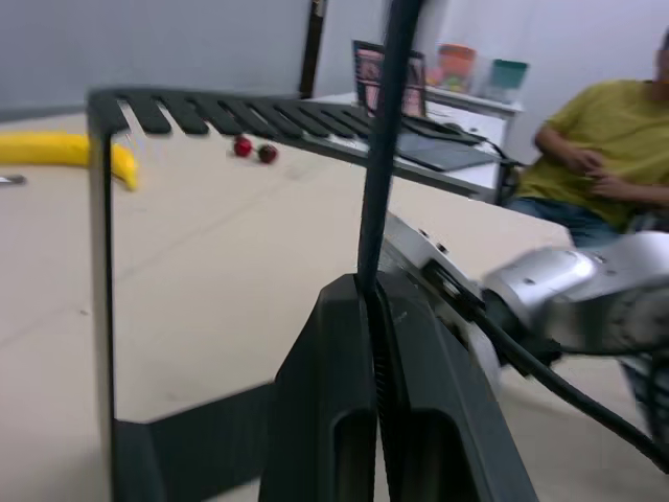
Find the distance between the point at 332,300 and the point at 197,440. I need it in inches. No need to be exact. About 7 inches.
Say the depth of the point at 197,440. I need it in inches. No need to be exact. Looks like 8 inches.
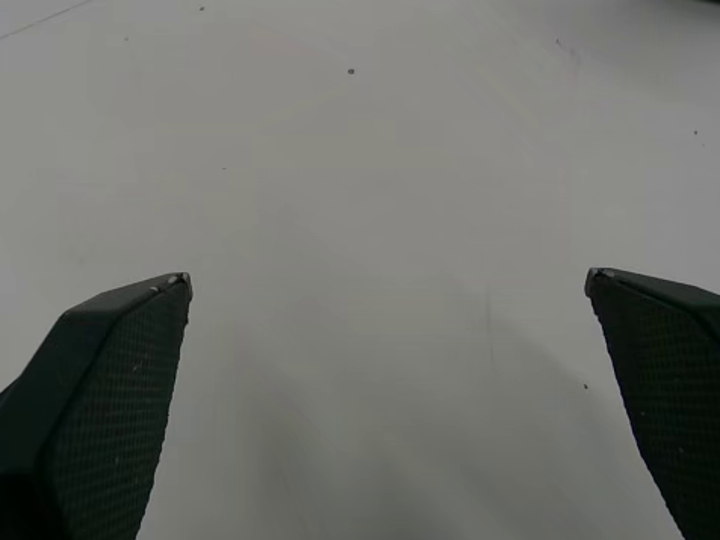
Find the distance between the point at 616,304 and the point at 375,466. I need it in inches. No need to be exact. About 3 inches.
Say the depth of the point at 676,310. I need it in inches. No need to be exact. Looks like 3 inches.
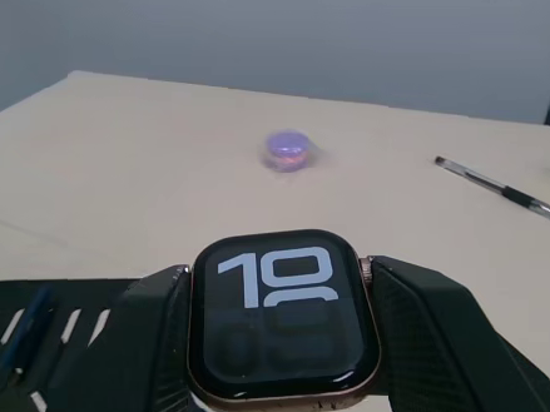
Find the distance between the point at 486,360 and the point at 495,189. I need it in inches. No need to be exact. About 18 inches.
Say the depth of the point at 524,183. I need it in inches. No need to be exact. Looks like 20 inches.
